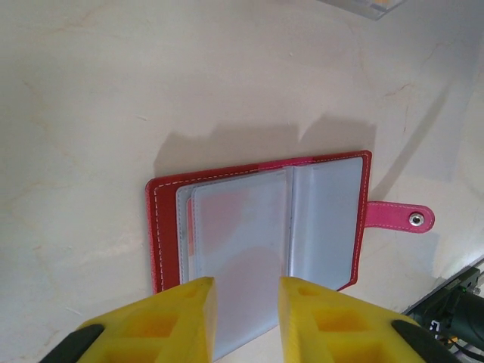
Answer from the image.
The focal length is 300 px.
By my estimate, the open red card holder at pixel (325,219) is 18.5 centimetres from the camera.
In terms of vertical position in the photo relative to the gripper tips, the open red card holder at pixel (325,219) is further up.
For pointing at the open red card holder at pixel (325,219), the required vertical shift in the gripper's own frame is down.
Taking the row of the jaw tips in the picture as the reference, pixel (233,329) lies below it.
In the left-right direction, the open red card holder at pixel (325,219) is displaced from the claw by 5.0 centimetres right.
